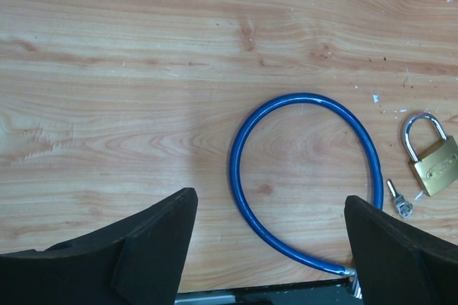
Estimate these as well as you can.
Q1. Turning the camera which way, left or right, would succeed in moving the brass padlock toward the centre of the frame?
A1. Right

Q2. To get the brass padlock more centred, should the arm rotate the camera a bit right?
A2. Yes

